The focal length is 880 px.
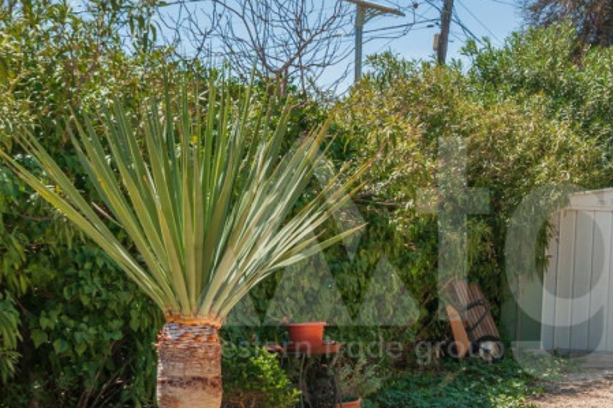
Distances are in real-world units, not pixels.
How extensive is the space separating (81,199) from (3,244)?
1610mm

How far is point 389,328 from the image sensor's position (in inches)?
316

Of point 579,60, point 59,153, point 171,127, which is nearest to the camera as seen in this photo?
point 171,127

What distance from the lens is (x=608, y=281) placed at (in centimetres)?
1059

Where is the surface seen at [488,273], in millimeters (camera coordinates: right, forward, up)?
(2182, 10334, -836)

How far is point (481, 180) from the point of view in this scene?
32.4 ft

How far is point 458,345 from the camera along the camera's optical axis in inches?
371

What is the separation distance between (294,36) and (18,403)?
3.74m

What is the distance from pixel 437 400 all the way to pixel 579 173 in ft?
15.4

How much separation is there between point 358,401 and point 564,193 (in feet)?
17.7

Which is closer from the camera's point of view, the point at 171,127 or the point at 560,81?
the point at 171,127

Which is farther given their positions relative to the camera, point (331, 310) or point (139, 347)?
point (331, 310)

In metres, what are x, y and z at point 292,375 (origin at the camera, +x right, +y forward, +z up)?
(-0.08, 5.95, -1.17)

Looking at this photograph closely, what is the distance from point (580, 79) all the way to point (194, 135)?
1145 cm

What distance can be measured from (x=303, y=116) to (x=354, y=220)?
113 centimetres

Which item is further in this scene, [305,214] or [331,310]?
[331,310]

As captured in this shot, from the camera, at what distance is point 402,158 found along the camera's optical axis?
7.57m

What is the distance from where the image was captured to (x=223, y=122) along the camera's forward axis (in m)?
2.67

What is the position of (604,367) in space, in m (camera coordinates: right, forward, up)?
(3.47, 9.85, -1.91)

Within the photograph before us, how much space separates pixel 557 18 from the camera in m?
18.7

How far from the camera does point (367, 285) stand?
754 centimetres

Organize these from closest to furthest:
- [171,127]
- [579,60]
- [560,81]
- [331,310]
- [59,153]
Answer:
[171,127] → [59,153] → [331,310] → [560,81] → [579,60]

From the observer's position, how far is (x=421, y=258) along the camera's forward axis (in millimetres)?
8534
